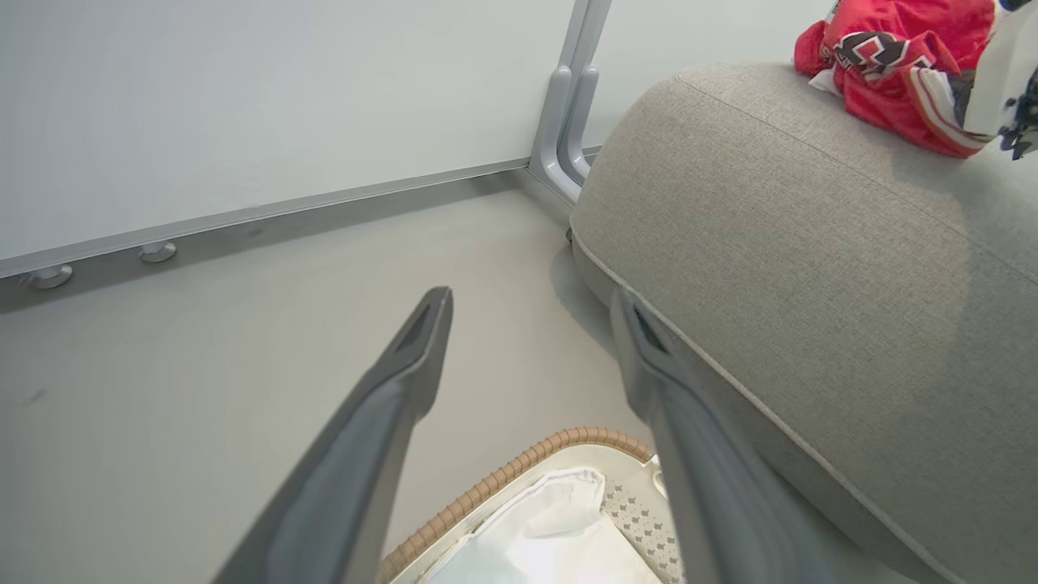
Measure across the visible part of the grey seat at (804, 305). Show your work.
True size ≈ 42.0 cm
Endpoints: (804, 78), (804, 496)
Size in the image = 496 - 78 = 418 px
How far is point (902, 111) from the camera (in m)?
0.30
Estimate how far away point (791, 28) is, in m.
0.97
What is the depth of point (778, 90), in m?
0.36
